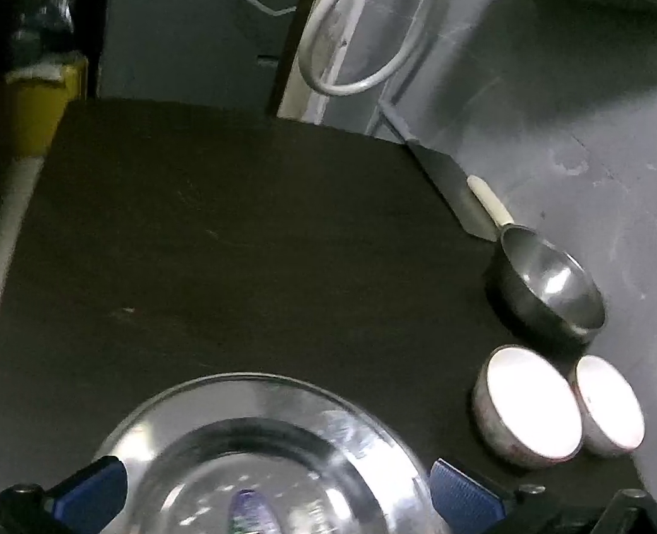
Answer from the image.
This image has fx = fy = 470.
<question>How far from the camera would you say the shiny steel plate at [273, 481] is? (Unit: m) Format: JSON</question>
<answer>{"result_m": 0.20}</answer>
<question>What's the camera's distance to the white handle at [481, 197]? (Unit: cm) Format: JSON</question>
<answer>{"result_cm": 55}</answer>
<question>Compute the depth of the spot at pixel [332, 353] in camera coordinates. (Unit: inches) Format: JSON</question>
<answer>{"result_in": 12}</answer>
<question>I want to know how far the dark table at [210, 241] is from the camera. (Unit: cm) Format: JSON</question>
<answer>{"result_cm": 34}</answer>
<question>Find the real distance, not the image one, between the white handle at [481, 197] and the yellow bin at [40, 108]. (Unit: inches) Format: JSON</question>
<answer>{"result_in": 59}</answer>
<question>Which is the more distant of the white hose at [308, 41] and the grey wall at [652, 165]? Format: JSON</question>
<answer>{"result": "white hose"}</answer>
